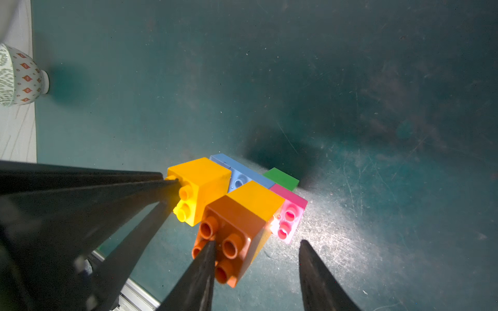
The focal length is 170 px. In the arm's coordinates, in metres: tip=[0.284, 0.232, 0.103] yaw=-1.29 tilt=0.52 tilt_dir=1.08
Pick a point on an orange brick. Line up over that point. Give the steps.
Orange brick: pixel (234, 224)
Where the gripper would land: (253, 252)
Gap right in the picture ~ -0.006 m
Gap up in the picture ~ 0.018 m
Picture right, in the arm's axes = (cos(yaw), sin(yaw)) = (cos(-1.29), sin(-1.29)) = (0.277, -0.961)
Picture up, in the arm's axes = (-sin(yaw), cos(yaw)) = (0.961, 0.277)
Move = gap right * picture right + gap up * picture up = -0.006 * (0.277, -0.961) + 0.018 * (0.961, 0.277) = (0.016, 0.011) m
Goal = tip + move = (0.284, 0.232) + (0.016, 0.011) = (0.300, 0.243) m
Distance to move = sqrt(0.016**2 + 0.011**2) = 0.019 m
Lined up before moving (within 0.02 m)? 0.019 < 0.02, so yes
